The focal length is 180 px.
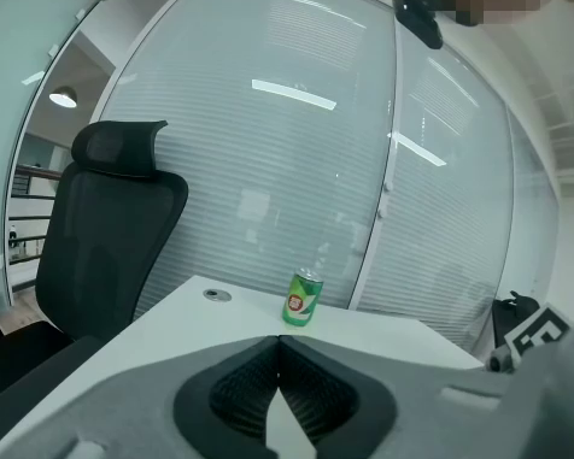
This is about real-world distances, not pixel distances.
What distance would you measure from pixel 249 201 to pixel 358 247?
0.39 meters

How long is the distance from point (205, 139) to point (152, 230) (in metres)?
0.33

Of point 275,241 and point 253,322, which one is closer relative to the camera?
point 253,322

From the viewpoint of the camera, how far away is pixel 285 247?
56.3cm

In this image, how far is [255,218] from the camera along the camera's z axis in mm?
550

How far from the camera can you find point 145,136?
0.36 m

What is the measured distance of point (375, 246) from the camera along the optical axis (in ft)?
1.90

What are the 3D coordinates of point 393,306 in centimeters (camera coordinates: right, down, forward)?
(41.9, 29.1, 61.2)

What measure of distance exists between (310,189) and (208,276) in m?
0.42

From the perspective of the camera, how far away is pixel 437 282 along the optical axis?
639 mm

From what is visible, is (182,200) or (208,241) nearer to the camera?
(182,200)

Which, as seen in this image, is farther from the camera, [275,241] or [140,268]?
[275,241]

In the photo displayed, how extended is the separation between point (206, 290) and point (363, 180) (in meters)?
0.58

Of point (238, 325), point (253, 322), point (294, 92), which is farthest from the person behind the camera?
point (294, 92)

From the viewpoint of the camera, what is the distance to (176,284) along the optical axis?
519 millimetres

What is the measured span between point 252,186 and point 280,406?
52.6cm

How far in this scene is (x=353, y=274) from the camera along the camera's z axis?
0.59 m

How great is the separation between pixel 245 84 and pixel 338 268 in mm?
693

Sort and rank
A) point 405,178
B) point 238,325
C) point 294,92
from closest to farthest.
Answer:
point 238,325, point 294,92, point 405,178

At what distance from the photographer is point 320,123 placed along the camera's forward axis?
22.20 inches

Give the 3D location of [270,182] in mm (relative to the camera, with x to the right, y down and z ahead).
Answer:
(-49, -145, 552)

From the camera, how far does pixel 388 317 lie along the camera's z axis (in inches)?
20.78

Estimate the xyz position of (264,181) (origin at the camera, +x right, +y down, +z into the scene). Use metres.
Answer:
(-0.067, -0.148, 0.550)
